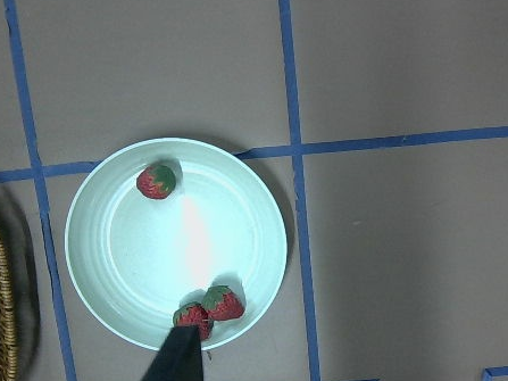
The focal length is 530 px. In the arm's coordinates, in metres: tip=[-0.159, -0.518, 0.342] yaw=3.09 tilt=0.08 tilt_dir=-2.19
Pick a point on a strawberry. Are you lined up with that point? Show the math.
Strawberry: pixel (219, 301)
Going straight down, the gripper lands at: (326, 199)
Offset right in the image ≈ -0.099 m
Offset up in the image ≈ -0.087 m
Image right, in the arm's axes = (cos(yaw), sin(yaw)) = (cos(3.09), sin(3.09)) = (-0.999, 0.052)
Image up, in the arm's axes = (-sin(yaw), cos(yaw)) = (-0.052, -0.999)
Move = offset right × image right + offset up × image up = -0.099 × (-0.999, 0.052) + (-0.087) × (-0.052, -0.999) = (0.103, 0.082) m
Goal = tip + move = (-0.159, -0.518) + (0.103, 0.082) = (-0.056, -0.436) m
Length of the move = √(0.103² + 0.082²) = 0.132 m
Lined up (within 0.02 m)? 0.132 ≥ 0.02, so no
